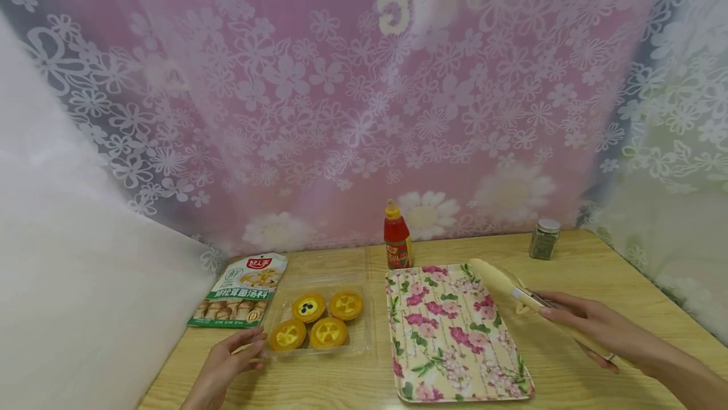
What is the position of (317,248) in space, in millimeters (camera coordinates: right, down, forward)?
(-115, 140, 802)

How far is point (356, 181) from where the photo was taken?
62.1 centimetres

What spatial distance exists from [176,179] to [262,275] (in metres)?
0.33

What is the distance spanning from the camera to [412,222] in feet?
2.38

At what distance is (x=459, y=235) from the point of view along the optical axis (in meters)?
0.75

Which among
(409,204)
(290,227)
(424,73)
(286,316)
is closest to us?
(424,73)

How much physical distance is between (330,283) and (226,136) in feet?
1.41

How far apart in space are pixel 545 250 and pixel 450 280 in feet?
0.76

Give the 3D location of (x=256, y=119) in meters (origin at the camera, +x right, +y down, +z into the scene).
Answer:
(-0.190, -0.178, 0.515)

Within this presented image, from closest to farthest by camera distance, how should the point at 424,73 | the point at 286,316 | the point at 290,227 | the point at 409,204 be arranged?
the point at 424,73, the point at 286,316, the point at 409,204, the point at 290,227

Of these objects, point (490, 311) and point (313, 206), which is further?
point (313, 206)

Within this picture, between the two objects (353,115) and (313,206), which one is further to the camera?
(313,206)

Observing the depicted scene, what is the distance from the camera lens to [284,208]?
702 millimetres

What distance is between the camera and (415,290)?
0.62 m

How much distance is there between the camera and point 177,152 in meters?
0.56

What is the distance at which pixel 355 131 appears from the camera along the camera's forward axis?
55.1cm

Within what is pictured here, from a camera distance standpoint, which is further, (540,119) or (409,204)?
(409,204)

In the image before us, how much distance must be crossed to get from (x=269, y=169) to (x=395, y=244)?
335 mm

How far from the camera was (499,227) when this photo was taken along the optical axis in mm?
725

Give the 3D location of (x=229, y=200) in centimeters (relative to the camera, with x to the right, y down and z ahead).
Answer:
(-31.0, -1.3, 66.5)

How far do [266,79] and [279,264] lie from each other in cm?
50.7

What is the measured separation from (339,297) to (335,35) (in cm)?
55.0

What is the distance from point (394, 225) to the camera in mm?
602
